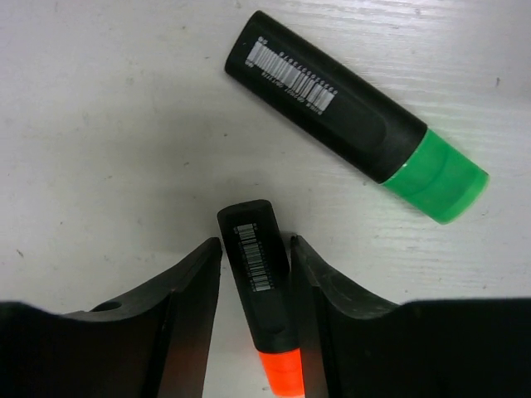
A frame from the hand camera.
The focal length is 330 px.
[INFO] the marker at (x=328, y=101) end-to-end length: 10.3 cm
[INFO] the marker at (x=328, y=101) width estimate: 2.6 cm
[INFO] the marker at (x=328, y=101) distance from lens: 11.4 cm
